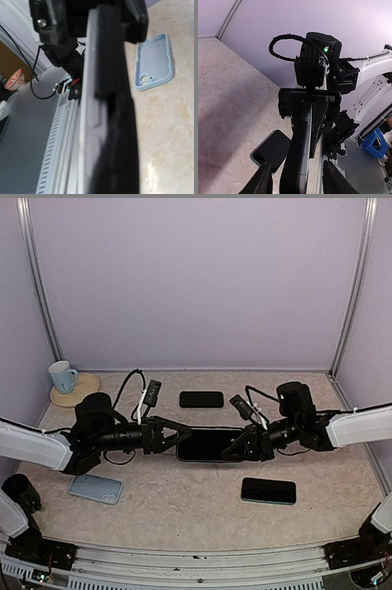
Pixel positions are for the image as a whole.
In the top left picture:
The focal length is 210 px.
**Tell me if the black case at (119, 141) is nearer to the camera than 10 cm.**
yes

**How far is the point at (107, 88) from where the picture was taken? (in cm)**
6.1 cm

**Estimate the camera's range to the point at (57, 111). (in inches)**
21.5 in

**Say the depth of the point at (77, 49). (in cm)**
69.8 cm

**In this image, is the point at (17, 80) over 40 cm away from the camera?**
yes

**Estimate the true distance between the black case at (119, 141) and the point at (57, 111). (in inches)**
20.0 in

